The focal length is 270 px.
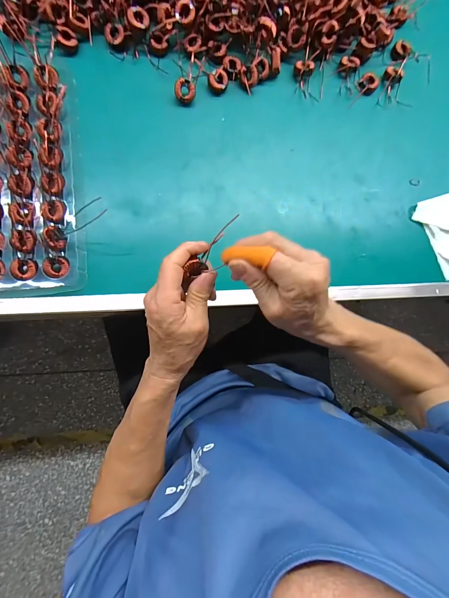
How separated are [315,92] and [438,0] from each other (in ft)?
0.832

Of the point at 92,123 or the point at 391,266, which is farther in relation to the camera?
the point at 391,266

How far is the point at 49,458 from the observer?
3.061ft

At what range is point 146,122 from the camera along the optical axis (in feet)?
1.219

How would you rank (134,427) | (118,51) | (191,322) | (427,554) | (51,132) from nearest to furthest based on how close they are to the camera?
(427,554) < (191,322) < (134,427) < (51,132) < (118,51)

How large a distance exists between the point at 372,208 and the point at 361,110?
15.3 cm

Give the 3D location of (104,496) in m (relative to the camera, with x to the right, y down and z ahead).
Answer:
(-0.130, 0.214, 0.298)

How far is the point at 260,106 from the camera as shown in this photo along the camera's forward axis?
387 millimetres

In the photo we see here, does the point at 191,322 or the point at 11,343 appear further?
the point at 11,343

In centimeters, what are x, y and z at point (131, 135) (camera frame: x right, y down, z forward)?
(-12.4, -21.9, 36.6)

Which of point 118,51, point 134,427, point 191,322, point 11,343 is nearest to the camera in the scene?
point 191,322

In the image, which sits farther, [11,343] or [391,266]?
[11,343]

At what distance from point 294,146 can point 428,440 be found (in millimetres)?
382

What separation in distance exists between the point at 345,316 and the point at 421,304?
123.1cm

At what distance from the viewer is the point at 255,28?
360 mm

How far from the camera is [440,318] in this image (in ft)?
3.924

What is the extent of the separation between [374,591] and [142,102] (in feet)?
1.676

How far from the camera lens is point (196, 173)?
0.366m

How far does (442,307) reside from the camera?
118.4 centimetres

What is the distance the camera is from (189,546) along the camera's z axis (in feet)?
0.627

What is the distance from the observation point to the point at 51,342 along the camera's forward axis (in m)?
0.988

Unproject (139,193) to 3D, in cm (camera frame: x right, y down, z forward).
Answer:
(-10.9, -13.7, 35.4)

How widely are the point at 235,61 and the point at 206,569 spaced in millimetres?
535
